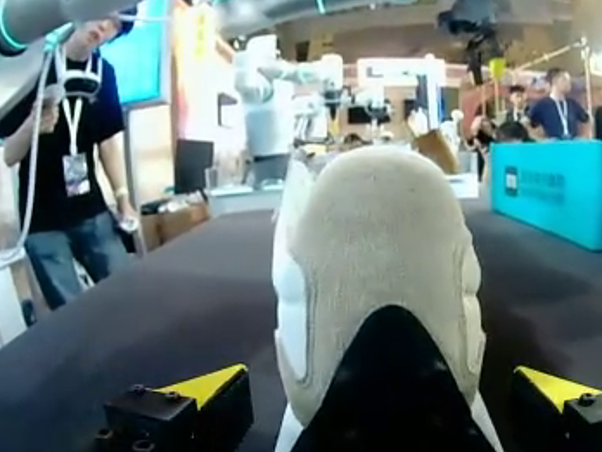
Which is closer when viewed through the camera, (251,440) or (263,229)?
(251,440)

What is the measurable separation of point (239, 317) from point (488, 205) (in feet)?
2.154

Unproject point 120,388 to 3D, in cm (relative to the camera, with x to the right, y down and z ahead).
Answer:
(-12.3, 10.1, 20.0)

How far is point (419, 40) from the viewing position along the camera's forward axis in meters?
6.262

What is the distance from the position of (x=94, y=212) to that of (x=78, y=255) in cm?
17.4

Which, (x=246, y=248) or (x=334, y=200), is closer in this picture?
(x=334, y=200)

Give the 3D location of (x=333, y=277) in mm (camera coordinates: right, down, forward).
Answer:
(8, 14, 95)

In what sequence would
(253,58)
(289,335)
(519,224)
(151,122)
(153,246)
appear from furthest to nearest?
(151,122) > (153,246) > (253,58) > (519,224) > (289,335)

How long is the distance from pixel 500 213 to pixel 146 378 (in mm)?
651

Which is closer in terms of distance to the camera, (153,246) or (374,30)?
(153,246)

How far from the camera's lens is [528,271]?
1.056ft

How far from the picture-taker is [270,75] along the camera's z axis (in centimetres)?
156.3

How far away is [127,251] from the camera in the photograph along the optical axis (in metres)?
1.364

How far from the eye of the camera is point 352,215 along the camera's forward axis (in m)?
0.095

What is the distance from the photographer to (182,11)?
158.79 inches

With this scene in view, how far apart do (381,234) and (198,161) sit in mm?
2320

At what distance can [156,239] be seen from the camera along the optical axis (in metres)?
1.999

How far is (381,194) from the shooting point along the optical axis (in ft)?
0.308

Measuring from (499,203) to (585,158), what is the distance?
0.297 metres

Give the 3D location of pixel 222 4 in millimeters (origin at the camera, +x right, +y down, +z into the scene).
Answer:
(-201, -486, 695)

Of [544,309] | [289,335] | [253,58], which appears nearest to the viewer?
[289,335]

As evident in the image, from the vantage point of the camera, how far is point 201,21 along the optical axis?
455.8cm

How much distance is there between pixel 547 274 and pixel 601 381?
0.631 ft
